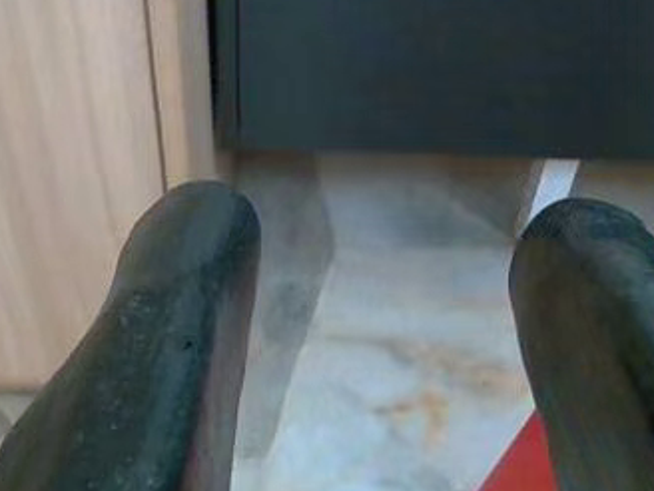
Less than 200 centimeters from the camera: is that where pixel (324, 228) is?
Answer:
Yep.
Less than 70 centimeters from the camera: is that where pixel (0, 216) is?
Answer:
Yep.
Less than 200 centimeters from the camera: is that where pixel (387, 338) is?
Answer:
Yep.
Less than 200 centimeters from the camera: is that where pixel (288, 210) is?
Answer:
Yep.
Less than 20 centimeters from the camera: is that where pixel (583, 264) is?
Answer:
Yep.
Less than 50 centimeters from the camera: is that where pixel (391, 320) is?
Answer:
Nope.
